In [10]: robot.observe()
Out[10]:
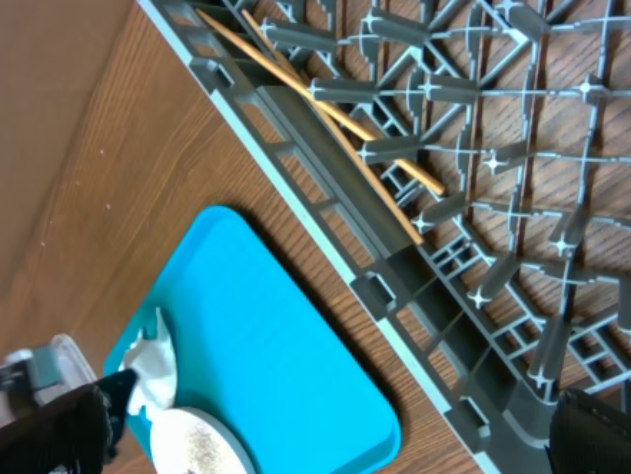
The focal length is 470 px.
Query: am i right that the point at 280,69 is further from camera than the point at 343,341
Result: no
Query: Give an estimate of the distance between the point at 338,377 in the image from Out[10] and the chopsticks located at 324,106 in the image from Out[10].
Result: 25.4 cm
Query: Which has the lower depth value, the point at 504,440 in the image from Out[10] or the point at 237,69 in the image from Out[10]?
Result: the point at 504,440 in the image from Out[10]
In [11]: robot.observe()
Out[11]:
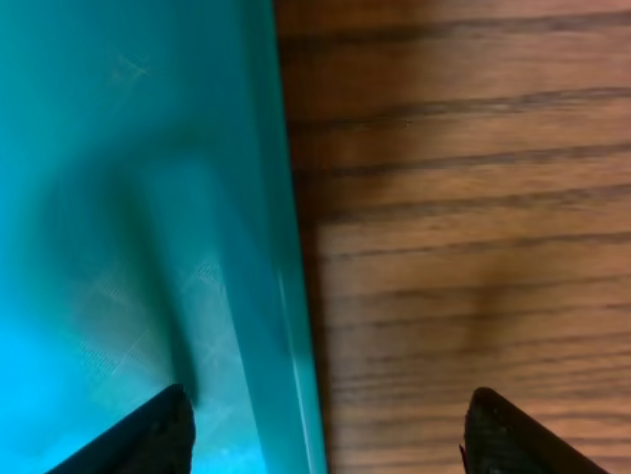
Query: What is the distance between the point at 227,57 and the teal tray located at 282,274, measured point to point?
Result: 3.9 cm
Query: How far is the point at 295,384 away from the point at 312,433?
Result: 1.8 cm
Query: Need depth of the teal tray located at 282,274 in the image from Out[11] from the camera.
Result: 8.8 cm
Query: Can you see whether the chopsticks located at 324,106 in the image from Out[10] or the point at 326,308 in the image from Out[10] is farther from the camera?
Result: the point at 326,308 in the image from Out[10]
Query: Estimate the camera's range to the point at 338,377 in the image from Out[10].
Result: 44.8 cm
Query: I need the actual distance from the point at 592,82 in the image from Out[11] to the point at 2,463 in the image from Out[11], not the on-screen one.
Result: 14.6 cm
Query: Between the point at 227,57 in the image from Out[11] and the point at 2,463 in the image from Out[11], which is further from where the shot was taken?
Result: the point at 2,463 in the image from Out[11]
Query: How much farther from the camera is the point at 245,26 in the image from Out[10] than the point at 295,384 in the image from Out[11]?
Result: 29.6 cm
